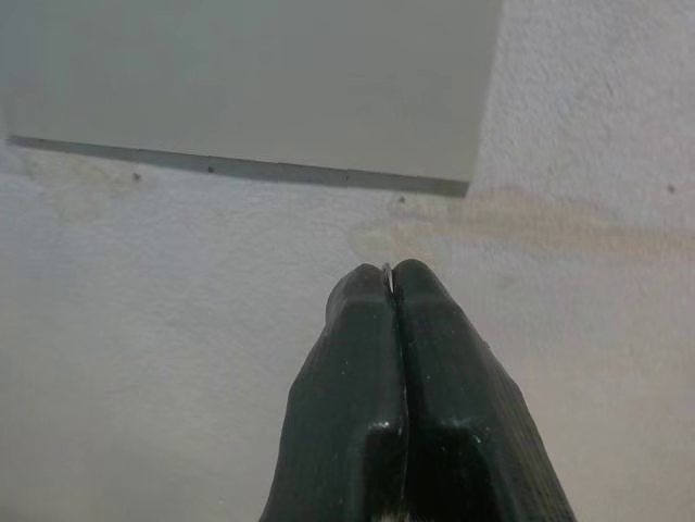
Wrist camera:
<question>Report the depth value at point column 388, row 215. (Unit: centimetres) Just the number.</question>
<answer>23.3</answer>
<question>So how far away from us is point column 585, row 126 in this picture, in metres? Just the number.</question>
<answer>0.197</answer>
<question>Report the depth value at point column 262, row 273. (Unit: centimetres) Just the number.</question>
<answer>26.3</answer>
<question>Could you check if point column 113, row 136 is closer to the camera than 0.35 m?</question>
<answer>yes</answer>
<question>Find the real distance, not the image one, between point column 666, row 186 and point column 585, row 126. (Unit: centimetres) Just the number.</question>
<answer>4.8</answer>
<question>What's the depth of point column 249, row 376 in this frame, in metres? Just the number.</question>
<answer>0.299</answer>
